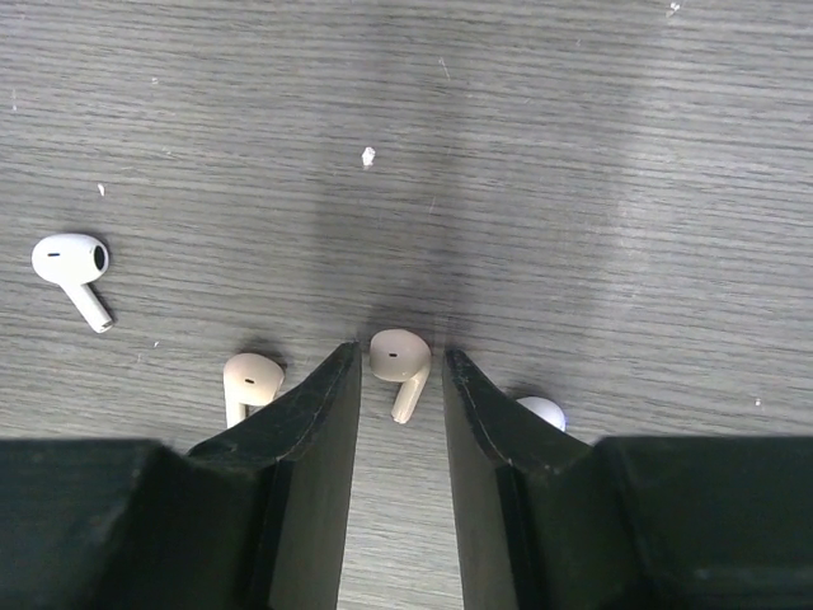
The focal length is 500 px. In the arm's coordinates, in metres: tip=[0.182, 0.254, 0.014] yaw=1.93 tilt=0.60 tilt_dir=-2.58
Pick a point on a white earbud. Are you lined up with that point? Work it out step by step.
White earbud: pixel (252, 378)
Going straight down, the gripper lands at: (399, 364)
Gap right in the image ≈ -0.044 m
Gap up in the image ≈ -0.003 m
Image right, in the arm's axes = (cos(yaw), sin(yaw)) = (cos(1.93), sin(1.93)) = (-0.352, 0.936)
Image up, in the arm's axes = (-sin(yaw), cos(yaw)) = (-0.936, -0.352)
Move = gap right × image right + gap up × image up = -0.044 × (-0.352, 0.936) + (-0.003) × (-0.936, -0.352) = (0.018, -0.040) m
Target = tip + move = (0.182, 0.254) + (0.018, -0.040) = (0.200, 0.214) m
Length of the move = √(0.018² + (-0.040)²) = 0.044 m
Lined up (within 0.02 m)? 0.044 ≥ 0.02, so no
